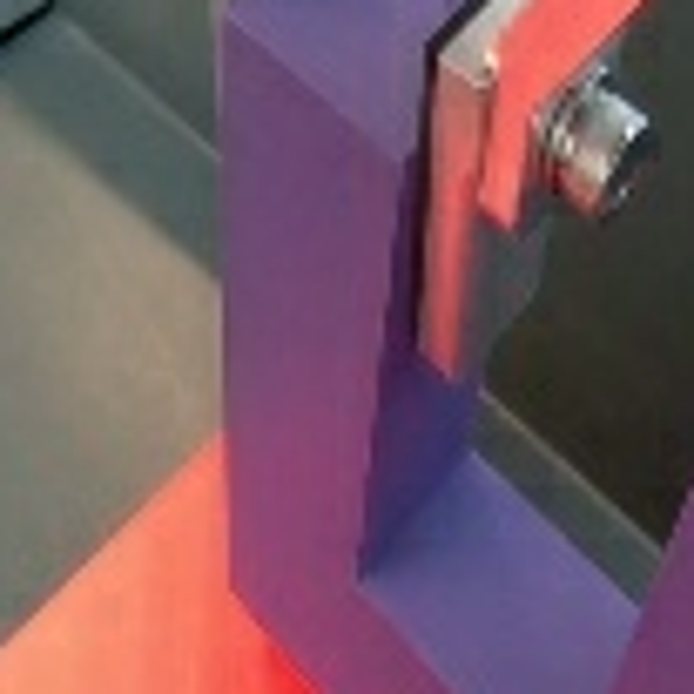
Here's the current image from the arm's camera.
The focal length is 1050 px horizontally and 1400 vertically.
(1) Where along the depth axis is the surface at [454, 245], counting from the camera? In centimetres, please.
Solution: Around 13.2 cm
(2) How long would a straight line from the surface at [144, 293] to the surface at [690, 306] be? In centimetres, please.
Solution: Around 17.5 cm
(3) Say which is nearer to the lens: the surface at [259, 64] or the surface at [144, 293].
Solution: The surface at [259, 64]
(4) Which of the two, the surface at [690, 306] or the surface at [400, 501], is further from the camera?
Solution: The surface at [690, 306]
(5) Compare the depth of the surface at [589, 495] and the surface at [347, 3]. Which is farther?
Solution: The surface at [589, 495]
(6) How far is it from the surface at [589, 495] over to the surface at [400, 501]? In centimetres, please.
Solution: Around 15.2 cm
